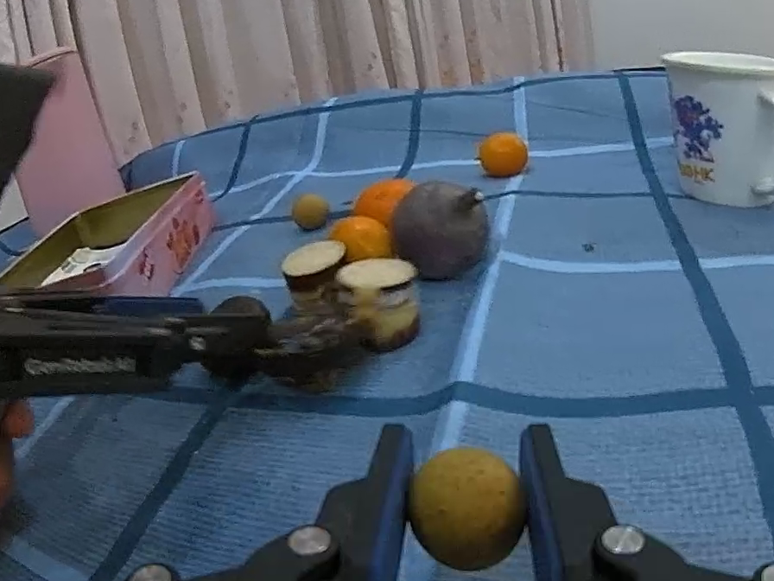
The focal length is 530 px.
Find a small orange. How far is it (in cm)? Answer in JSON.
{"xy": [364, 237], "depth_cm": 26.9}
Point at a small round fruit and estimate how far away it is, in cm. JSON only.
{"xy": [465, 494], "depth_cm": 9.9}
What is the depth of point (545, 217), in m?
0.323
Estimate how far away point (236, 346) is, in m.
0.191
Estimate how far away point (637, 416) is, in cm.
17.0
